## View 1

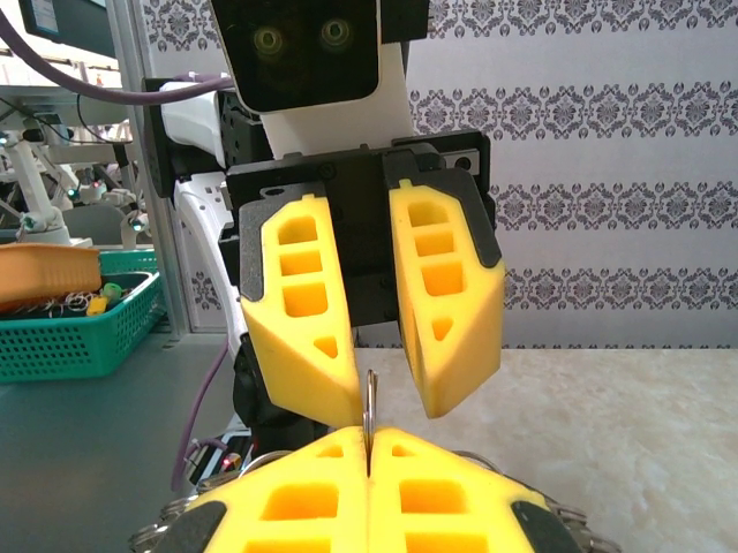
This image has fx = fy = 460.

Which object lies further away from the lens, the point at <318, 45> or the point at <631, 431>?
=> the point at <631, 431>
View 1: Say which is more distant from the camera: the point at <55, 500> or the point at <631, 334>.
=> the point at <631, 334>
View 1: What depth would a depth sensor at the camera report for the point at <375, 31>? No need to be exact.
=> roughly 13 cm
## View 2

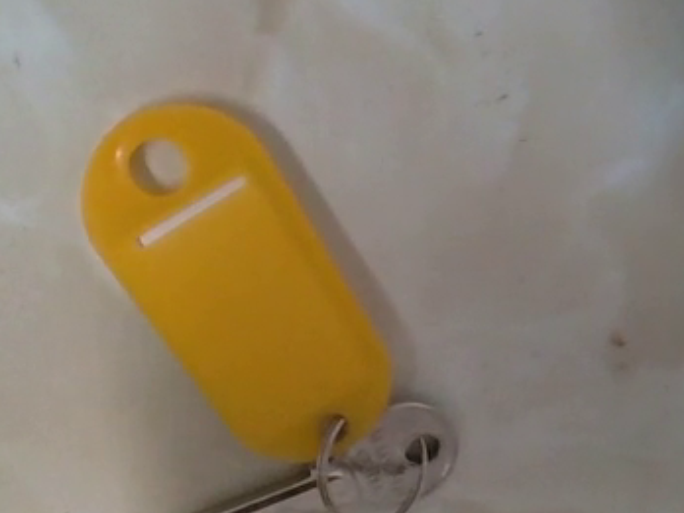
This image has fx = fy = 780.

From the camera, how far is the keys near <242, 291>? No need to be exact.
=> roughly 9 cm
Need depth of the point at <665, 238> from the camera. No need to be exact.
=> roughly 11 cm
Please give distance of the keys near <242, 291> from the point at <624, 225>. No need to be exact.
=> roughly 5 cm
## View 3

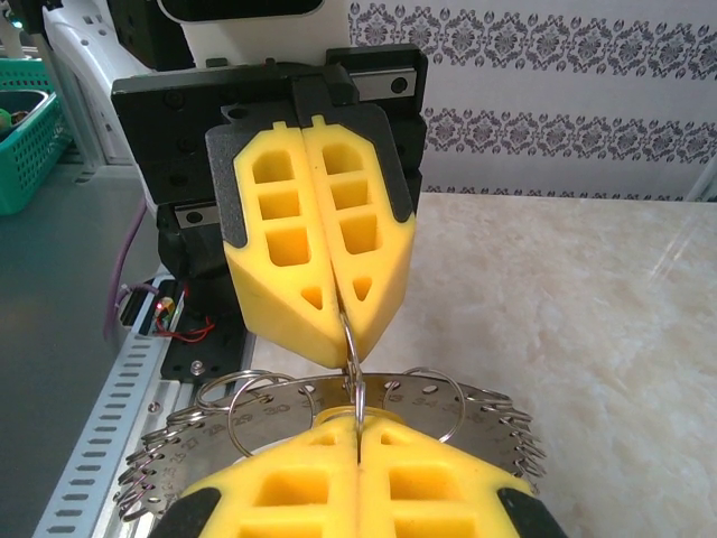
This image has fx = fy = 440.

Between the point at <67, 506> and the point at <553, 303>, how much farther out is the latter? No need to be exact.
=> roughly 19 cm
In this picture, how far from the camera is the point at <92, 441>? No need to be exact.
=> roughly 36 cm
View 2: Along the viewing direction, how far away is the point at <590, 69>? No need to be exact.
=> roughly 10 cm
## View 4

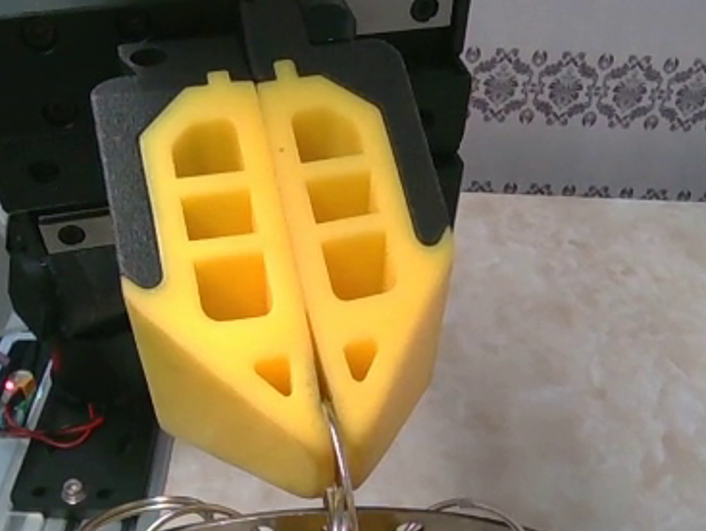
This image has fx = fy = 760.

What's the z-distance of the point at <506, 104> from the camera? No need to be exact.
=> roughly 72 cm
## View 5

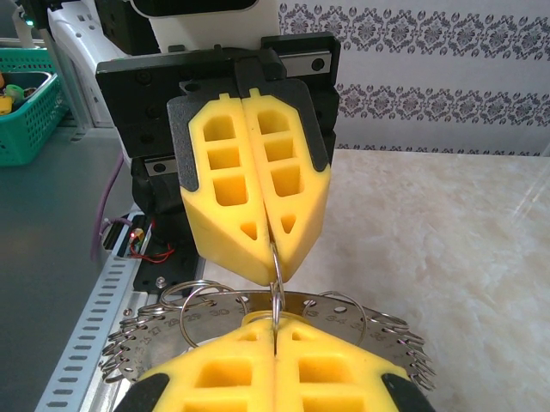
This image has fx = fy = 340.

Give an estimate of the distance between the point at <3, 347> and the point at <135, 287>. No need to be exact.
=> roughly 14 cm
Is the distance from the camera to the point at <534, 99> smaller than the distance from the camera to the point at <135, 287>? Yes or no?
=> no
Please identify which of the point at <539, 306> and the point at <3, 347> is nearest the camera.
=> the point at <3, 347>
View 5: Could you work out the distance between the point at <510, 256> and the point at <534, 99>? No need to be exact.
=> roughly 40 cm
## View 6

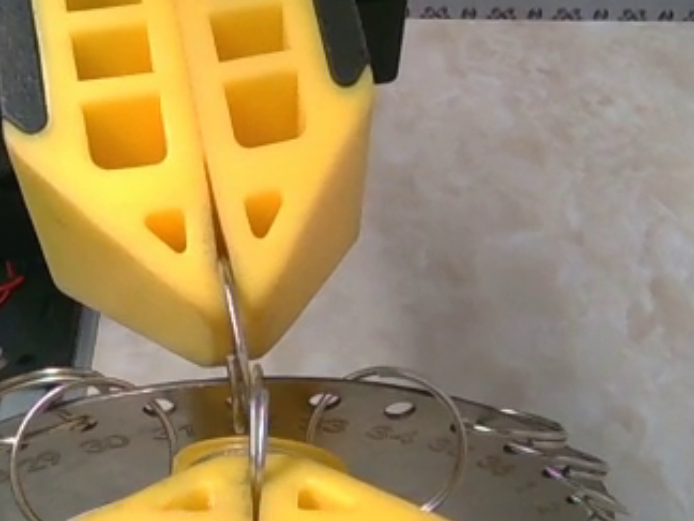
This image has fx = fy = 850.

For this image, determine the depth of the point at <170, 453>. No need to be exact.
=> roughly 13 cm
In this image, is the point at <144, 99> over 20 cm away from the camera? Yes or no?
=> no
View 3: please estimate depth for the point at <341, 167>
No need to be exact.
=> roughly 13 cm
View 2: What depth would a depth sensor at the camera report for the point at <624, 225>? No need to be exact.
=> roughly 11 cm
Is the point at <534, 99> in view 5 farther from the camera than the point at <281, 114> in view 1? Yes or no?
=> yes
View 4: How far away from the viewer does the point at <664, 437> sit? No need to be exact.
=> roughly 47 cm
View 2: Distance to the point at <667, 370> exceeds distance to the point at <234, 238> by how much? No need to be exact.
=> roughly 3 cm
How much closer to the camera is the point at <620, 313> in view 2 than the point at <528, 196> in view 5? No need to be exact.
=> 47 cm
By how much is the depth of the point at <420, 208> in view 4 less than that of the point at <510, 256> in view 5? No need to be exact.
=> 36 cm
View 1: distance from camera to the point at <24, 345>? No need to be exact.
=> roughly 59 cm
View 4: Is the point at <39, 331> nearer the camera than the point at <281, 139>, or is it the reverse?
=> the point at <281, 139>
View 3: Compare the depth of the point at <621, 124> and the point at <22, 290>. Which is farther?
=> the point at <621, 124>
